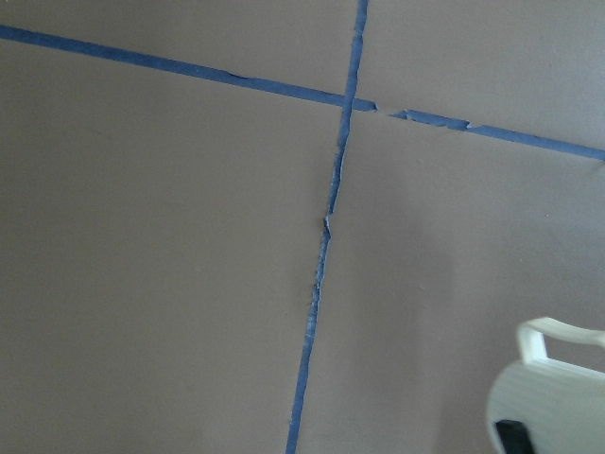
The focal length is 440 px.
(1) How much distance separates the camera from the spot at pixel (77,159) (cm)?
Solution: ~36.1 centimetres
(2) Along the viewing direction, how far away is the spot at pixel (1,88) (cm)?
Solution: ~34.3 centimetres
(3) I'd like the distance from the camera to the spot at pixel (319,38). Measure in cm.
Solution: ~38.7 centimetres
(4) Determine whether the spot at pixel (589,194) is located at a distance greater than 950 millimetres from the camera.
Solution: Nope
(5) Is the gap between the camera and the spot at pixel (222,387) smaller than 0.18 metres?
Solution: Nope
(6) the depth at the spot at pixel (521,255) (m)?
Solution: ~0.463 metres
